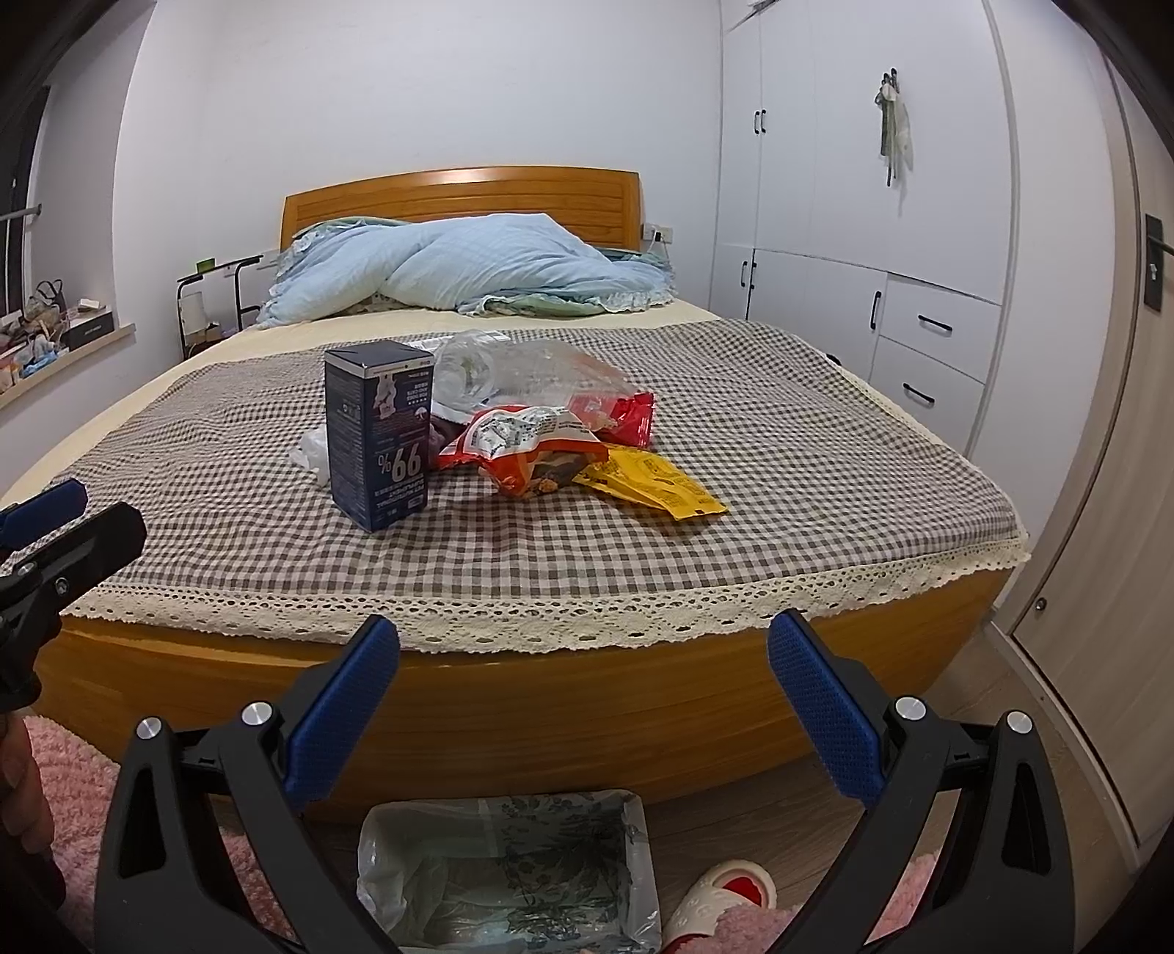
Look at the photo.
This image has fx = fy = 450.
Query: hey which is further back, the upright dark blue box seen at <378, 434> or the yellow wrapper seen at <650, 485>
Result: The yellow wrapper, I'd say.
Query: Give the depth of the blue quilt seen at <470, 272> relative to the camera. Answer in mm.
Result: 1200 millimetres from the camera.
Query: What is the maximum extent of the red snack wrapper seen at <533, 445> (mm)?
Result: Probably 140 millimetres.
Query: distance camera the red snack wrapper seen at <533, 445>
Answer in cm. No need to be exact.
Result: Roughly 34 centimetres.
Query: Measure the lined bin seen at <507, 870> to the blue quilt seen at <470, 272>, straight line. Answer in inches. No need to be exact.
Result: Roughly 55 inches in a straight line.
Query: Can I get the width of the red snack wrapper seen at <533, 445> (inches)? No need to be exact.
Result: Probably around 3 inches.
